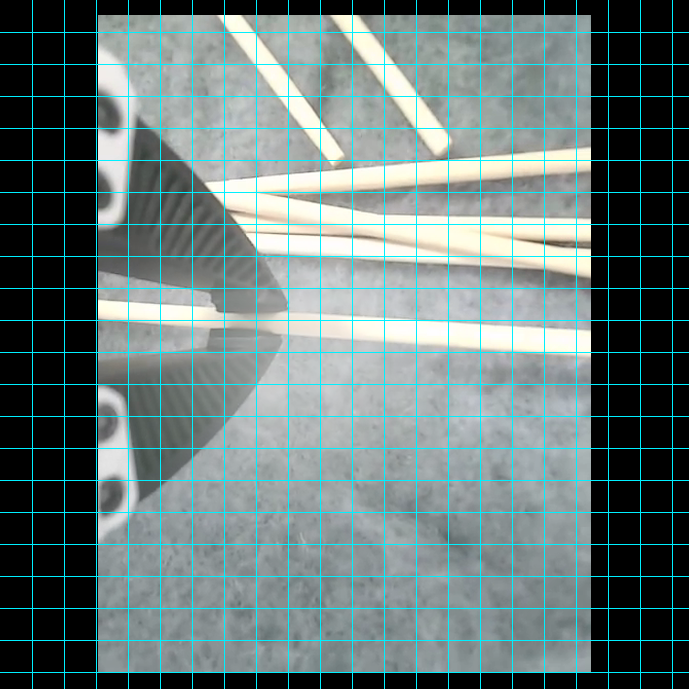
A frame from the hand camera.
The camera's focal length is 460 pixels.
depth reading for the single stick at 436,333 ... 11.6 cm
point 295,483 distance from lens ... 13.1 cm
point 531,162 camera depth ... 12.3 cm
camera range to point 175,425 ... 8.9 cm
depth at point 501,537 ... 12.2 cm
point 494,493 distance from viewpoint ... 12.3 cm
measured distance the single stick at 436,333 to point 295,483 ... 5.8 cm
